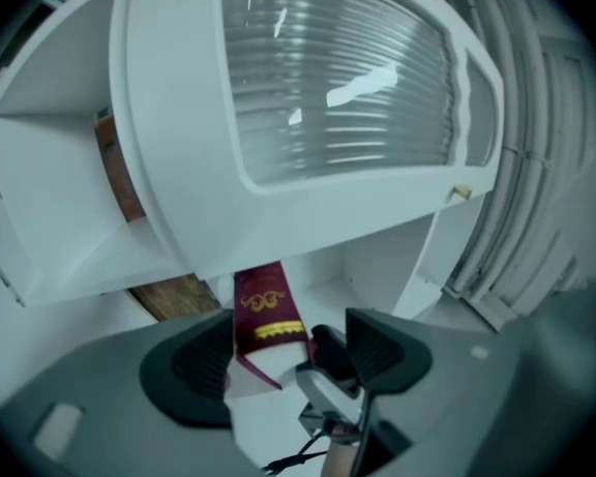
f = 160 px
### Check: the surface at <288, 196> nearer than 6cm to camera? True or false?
False

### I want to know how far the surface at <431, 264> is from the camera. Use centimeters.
About 49cm from the camera.

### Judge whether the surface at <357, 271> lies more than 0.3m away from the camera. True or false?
True

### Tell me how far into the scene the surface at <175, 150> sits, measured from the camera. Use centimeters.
Somewhere near 6cm.

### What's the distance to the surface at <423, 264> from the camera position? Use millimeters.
Around 526mm.

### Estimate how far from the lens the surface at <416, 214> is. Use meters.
0.15m or so.

